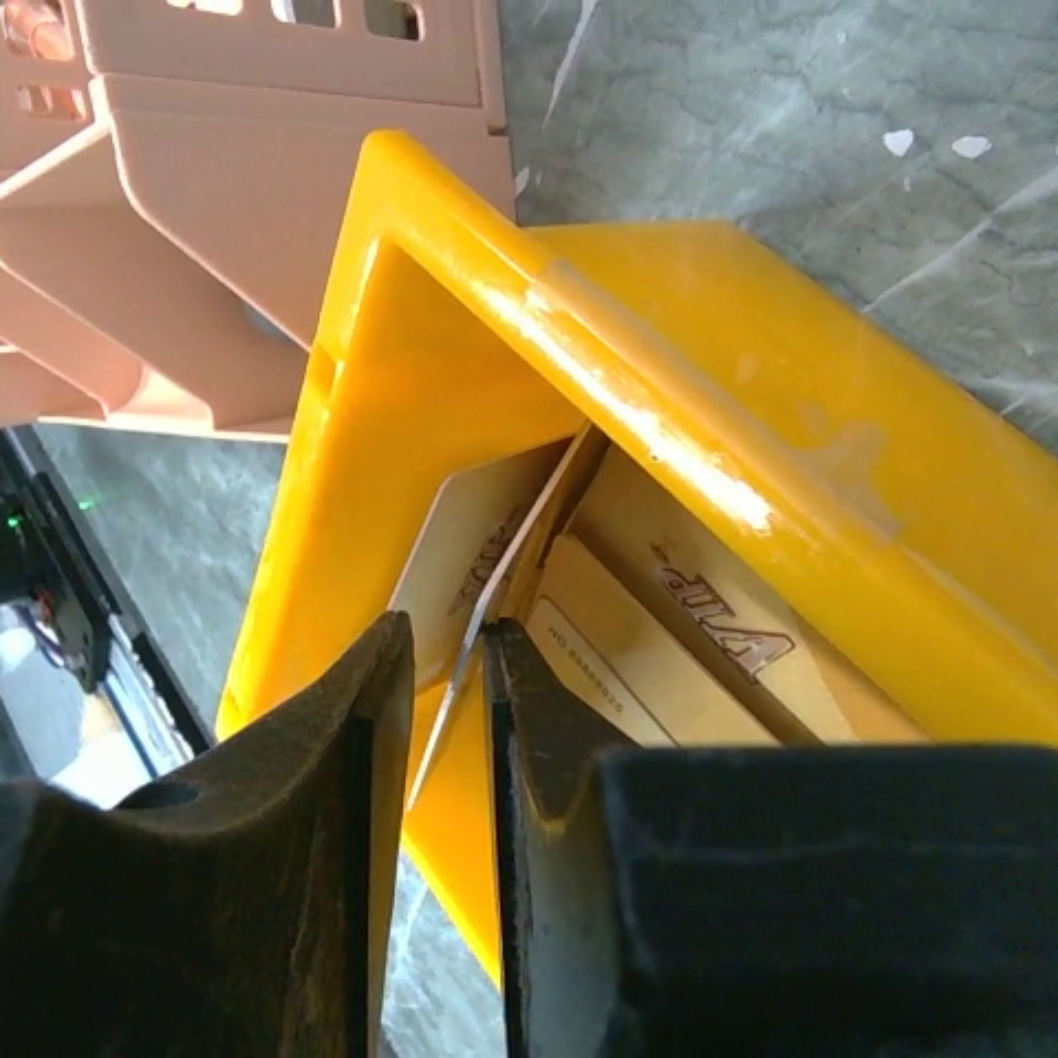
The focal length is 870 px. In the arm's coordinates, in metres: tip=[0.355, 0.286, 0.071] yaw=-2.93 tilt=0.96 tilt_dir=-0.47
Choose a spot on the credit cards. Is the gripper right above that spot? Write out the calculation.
Credit cards: at (631, 607)
Going straight down, the gripper lands at: (628, 557)
Offset right in the image: about 0.003 m
Offset up in the image: about -0.010 m
Image right, in the arm's axes = (cos(yaw), sin(yaw)) = (cos(-2.93), sin(-2.93)) = (-0.978, -0.210)
Image up, in the arm's axes = (-sin(yaw), cos(yaw)) = (0.210, -0.978)
Move = offset right * image right + offset up * image up = 0.003 * (-0.978, -0.210) + (-0.010) * (0.210, -0.978) = (-0.005, 0.009) m
New position = tip + move = (0.355, 0.286) + (-0.005, 0.009) = (0.350, 0.295) m
Length of the move = sqrt((-0.005)^2 + 0.009^2) = 0.010 m
Lined up (within 0.02 m)? 0.010 < 0.02, so yes
